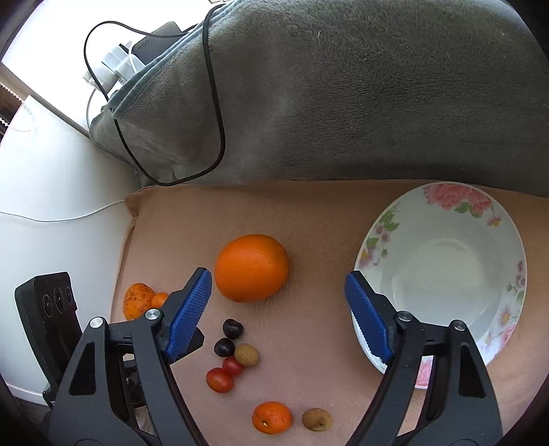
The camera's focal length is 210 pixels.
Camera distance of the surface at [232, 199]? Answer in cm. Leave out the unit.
28.4
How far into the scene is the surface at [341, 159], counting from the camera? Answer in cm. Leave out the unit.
15.6
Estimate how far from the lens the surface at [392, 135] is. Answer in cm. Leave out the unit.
11.9
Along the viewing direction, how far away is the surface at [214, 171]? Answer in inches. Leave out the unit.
10.8
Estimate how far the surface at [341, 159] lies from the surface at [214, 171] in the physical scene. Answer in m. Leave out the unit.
0.179
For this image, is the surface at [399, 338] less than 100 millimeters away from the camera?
yes
